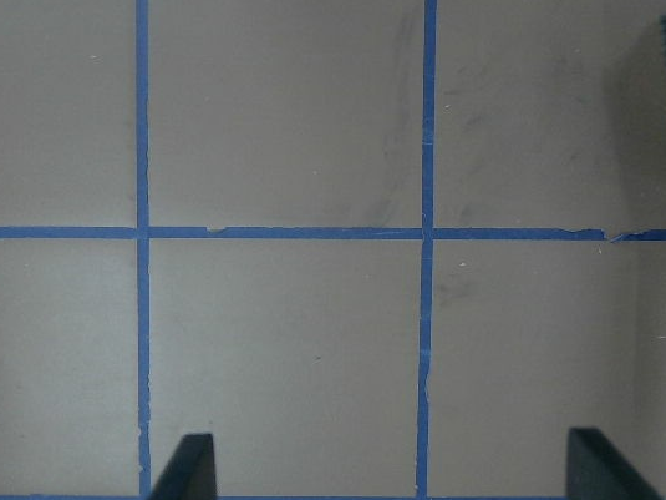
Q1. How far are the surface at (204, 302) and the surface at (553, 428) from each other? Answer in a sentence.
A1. The vector from the surface at (204, 302) to the surface at (553, 428) has a length of 32.8 cm.

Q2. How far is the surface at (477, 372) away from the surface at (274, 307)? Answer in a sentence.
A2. The segment joining the surface at (477, 372) and the surface at (274, 307) has a length of 18.7 cm.

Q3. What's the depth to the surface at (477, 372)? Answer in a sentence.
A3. The distance from the camera to the surface at (477, 372) comes out to 50.8 cm.

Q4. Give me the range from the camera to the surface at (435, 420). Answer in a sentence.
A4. The estimated depth of the surface at (435, 420) from the camera is 51.3 cm.

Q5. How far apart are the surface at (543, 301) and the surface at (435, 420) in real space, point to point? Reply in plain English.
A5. Straight-line distance, the surface at (543, 301) to the surface at (435, 420): 14.2 cm.

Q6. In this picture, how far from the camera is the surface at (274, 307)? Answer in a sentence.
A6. The surface at (274, 307) has a depth from the camera of 50.6 cm.

